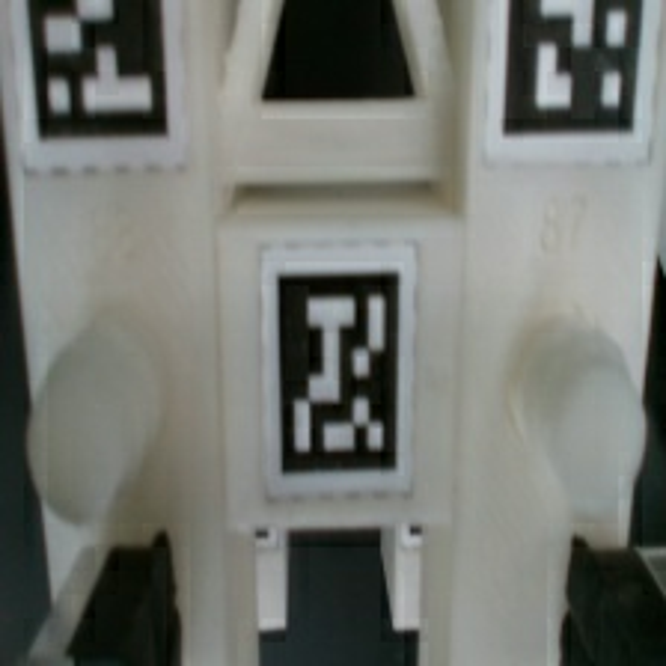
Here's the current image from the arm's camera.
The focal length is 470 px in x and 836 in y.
The distance between the lens and the spot at (57, 126) is 69 mm.
The distance from the spot at (257, 483) to the spot at (382, 159) is 38 mm.
The spot at (292, 162) is at a depth of 80 mm.
Between the spot at (257, 483) and the spot at (277, 619), the one more in the foreground is the spot at (257, 483).
Relative to the camera, the spot at (191, 628) sits at a depth of 77 mm.
The camera sees the spot at (382, 159) at a depth of 80 mm.
